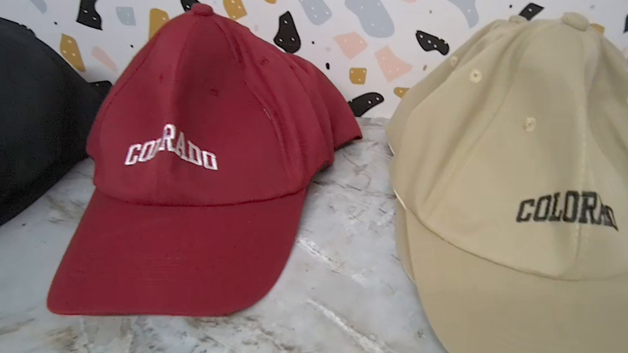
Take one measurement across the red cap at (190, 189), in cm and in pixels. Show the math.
Actual span ≈ 22.3 cm
Edge pixels: (118, 314), (274, 47)
Span in pixels = √((274 - 118)² + (314 - 47)²) = 309 px
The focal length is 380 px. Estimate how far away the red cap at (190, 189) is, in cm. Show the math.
Distance from the camera = focal length · actual span / span in pixels = 380 · 22.3 / 309 = 27.4 cm
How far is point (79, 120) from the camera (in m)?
0.372
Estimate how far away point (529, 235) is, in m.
0.239
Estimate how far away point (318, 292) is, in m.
0.254
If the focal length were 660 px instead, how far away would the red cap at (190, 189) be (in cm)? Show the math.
Distance from the camera = focal length · actual span / span in pixels = 660 · 22.3 / 309 = 47.6 cm
